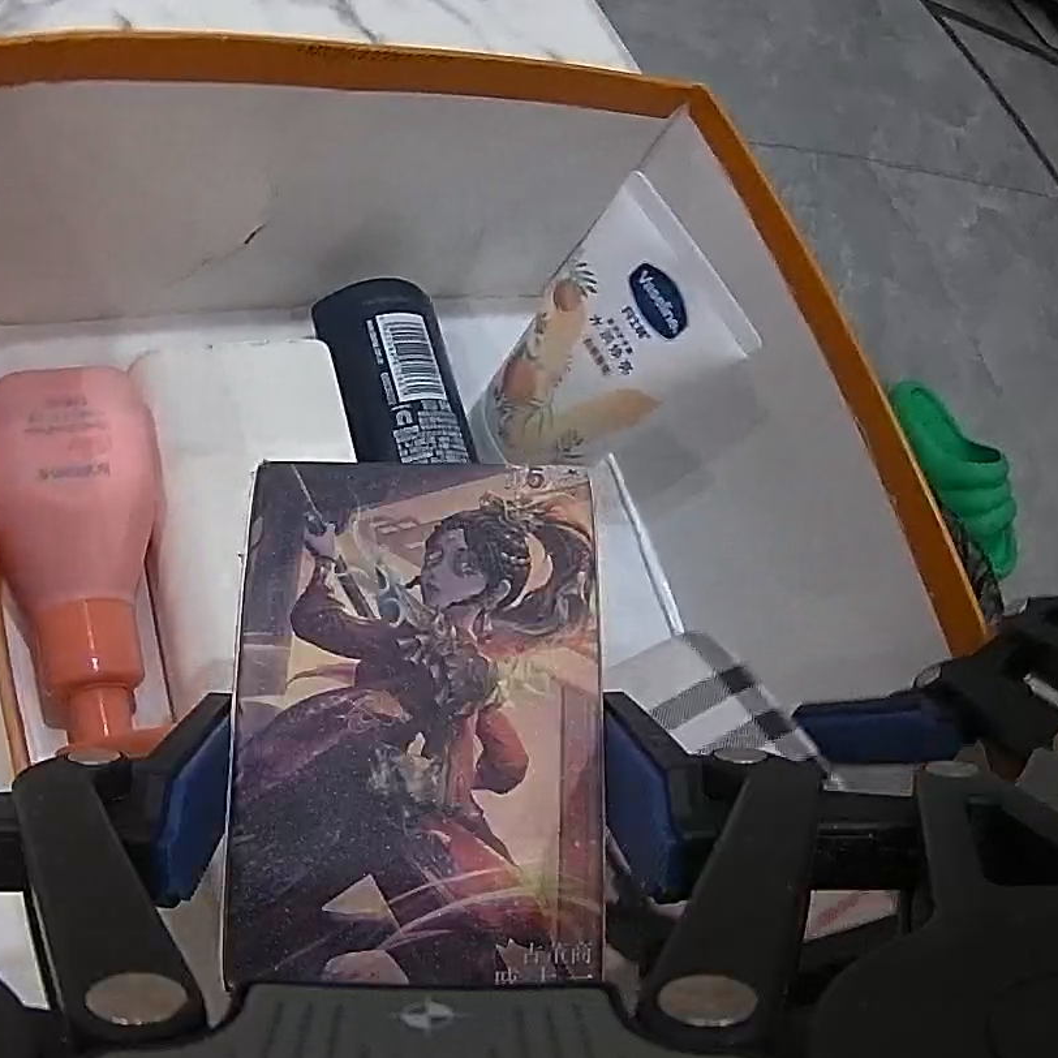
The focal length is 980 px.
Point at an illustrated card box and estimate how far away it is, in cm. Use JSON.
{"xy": [417, 722], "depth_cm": 13.0}
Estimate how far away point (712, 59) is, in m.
1.300
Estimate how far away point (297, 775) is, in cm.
12.6
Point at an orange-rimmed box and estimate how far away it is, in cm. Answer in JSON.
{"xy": [149, 188], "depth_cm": 24.6}
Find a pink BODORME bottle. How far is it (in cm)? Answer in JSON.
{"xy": [69, 434], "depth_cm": 21.8}
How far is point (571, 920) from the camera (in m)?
0.120
